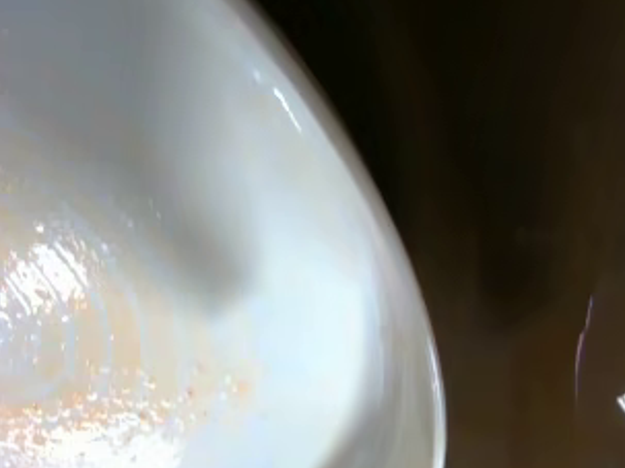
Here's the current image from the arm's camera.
(1) Let me know whether the spot at x=446, y=38 is farther from the camera than 5.6cm.
Solution: Yep.
(2) For this image, determine the depth of the spot at x=291, y=27. Give it in centimetres. Just the number.
Solution: 9.3
(3) Tell me how far into the scene the spot at x=423, y=40 sits, measured from the camera. Give it in centimetres. Just the number.
Solution: 8.9
(4) How far back from the lens is the spot at x=510, y=452? Give it in centimetres. Just the number.
Solution: 12.3
(5) depth from camera for the spot at x=527, y=450
Give it in centimetres. Just the number.
Solution: 12.2
(6) Range to the spot at x=331, y=417? Give it in centimetres. Just the number.
Solution: 12.1
(7) Please report the distance between the lens and the spot at x=609, y=440. Give it in centimetres. Just the number.
Solution: 11.5
(8) Tell me how far it is between the spot at x=510, y=452 and the spot at x=423, y=40. Give it in centimetres. Just the number.
Solution: 7.9
